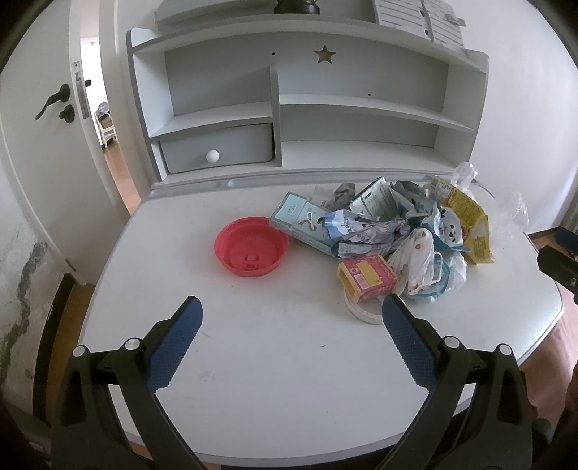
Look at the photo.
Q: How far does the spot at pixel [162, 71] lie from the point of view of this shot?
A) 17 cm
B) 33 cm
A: B
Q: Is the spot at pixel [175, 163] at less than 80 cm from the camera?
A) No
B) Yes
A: B
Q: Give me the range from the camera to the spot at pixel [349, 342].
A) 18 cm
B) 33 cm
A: A
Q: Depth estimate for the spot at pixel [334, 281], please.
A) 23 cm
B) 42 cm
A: A
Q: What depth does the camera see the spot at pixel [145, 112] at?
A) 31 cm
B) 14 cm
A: A
